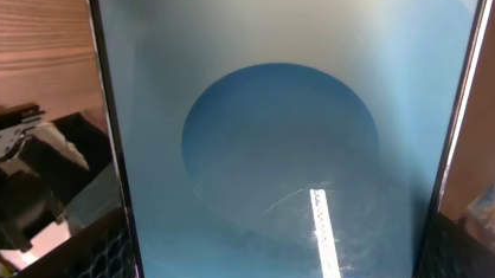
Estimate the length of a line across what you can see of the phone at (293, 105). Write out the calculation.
Physical span ≈ 7.3 cm
Edges: (107, 105), (464, 105)
Span in the image = 464 - 107 = 357 px
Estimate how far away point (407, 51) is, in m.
0.07
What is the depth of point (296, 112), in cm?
7.9
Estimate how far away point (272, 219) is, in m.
0.09
